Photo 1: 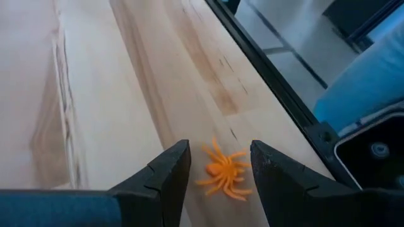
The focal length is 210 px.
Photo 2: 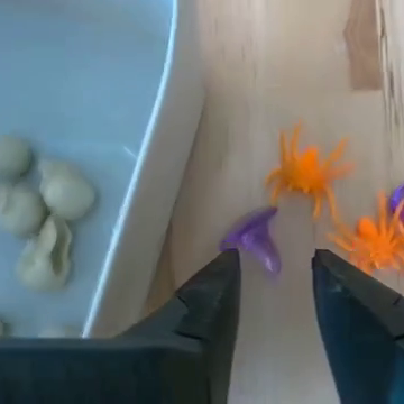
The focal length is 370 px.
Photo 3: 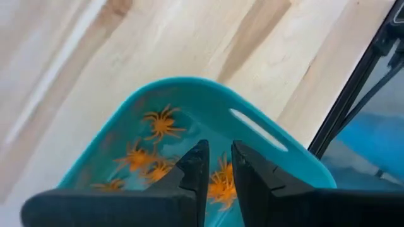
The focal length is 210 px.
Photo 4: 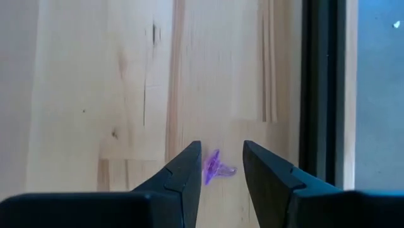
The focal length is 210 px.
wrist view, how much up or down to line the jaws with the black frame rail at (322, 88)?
22 mm up
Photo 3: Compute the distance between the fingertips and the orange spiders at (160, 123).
70 mm
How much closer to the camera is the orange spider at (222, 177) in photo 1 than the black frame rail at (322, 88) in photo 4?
38 mm
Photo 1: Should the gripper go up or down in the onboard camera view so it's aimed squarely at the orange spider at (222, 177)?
down
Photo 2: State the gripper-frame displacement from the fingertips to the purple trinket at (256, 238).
7 mm to the left, then 1 mm up, then 20 mm forward
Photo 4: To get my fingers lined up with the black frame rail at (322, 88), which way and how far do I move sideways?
71 mm to the right
